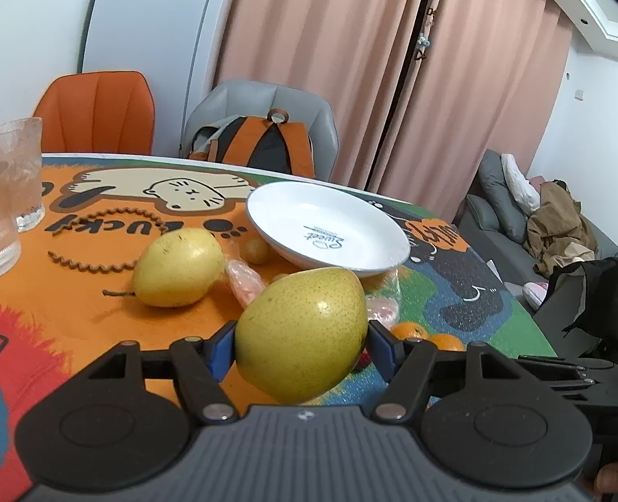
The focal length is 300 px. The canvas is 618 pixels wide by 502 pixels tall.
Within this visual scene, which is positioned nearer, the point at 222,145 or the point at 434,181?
the point at 222,145

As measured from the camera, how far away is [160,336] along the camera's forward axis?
19.9cm

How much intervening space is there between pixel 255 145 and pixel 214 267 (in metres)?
0.618

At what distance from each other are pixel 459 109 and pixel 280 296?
1951mm

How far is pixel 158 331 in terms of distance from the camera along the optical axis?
0.662 ft

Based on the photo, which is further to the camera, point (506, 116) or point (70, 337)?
point (506, 116)

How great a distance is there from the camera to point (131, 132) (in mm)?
821

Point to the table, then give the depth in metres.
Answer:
(506, 308), 0.367 metres

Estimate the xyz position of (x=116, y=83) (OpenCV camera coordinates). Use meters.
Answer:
(-0.676, -0.596, 0.747)

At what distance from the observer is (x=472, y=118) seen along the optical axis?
159.1 centimetres

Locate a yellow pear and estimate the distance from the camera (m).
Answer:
[177,269], 0.200 m

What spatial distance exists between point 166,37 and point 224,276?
1051 millimetres

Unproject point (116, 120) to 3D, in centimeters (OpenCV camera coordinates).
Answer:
(-66.7, -45.8, 78.8)

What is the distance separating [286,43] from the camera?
1.240 meters

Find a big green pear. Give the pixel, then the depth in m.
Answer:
(302, 332), 0.114 m

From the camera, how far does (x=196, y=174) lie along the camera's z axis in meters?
0.466

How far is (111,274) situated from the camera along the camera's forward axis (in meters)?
0.233

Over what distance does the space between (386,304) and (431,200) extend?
1.875m

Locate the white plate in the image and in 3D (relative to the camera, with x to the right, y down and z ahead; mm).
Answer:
[387, 265], at (84, 15, 307)

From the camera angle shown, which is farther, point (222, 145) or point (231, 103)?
point (231, 103)

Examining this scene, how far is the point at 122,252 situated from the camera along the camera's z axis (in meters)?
0.260
